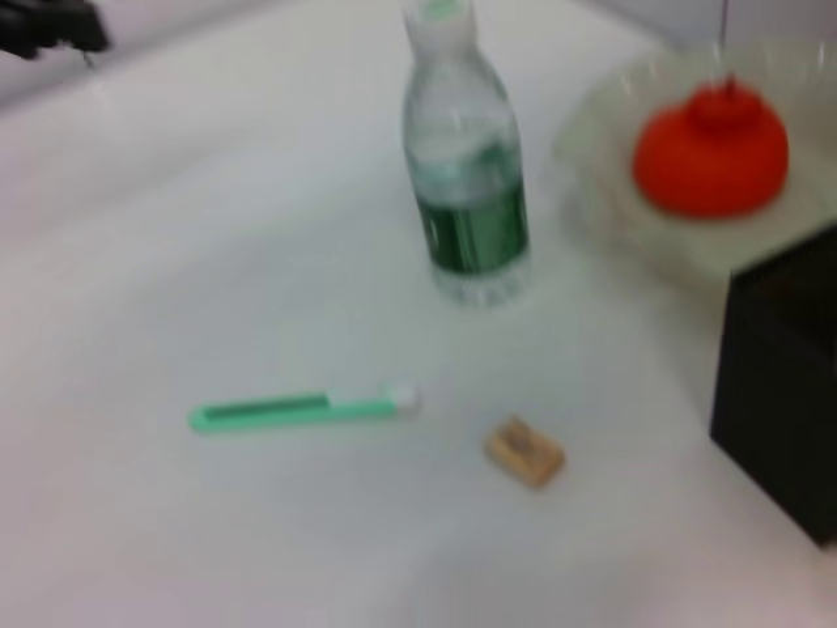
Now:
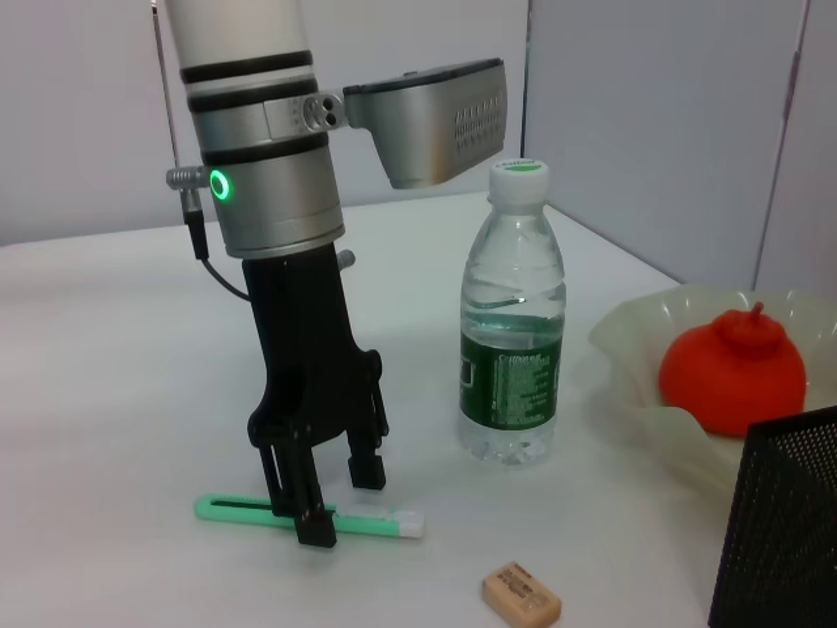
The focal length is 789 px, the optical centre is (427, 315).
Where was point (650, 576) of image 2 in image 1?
[644, 401]
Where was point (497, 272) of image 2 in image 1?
[438, 125]
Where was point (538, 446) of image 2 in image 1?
[516, 281]
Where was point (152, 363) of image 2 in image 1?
[105, 256]
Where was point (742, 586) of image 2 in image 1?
[733, 418]
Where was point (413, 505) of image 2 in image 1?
[403, 371]
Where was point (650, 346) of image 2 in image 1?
[619, 133]
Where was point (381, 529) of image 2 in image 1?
[375, 408]
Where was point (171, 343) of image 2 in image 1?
[119, 227]
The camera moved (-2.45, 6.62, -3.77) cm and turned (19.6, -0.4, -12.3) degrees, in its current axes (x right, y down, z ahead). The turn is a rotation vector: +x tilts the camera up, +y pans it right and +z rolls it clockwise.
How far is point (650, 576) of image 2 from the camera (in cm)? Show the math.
In image 1: (644, 401)
Lens distortion: small
With the camera's turn undone = (644, 401) rotated by (-19.6, 0.4, 12.3) degrees = (618, 748)
Shift in y = 748 − 576 = 172 px
Pixels from centre = 748 − 315 = 433 px
Depth = (focal length × move down − pixels from centre × move ahead) ÷ shift = (789 × 6.62 − 433 × (-3.77)) ÷ 172 = (5223.18 − (-1632.41)) ÷ 172 = 6855.59 ÷ 172 = 39.9 cm
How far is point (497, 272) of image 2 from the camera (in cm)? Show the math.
In image 1: (438, 125)
Lens distortion: small
With the camera's turn undone = (438, 125) rotated by (-19.6, 0.4, 12.3) degrees = (454, 404)
Shift in y = 404 − 272 = 132 px
Pixels from centre = 404 − 315 = 89 px
Depth = (focal length × move down − pixels from centre × move ahead) ÷ shift = (789 × 6.62 − 89 × (-3.77)) ÷ 132 = (5223.18 − (-335.53)) ÷ 132 = 5558.71 ÷ 132 = 42.1 cm
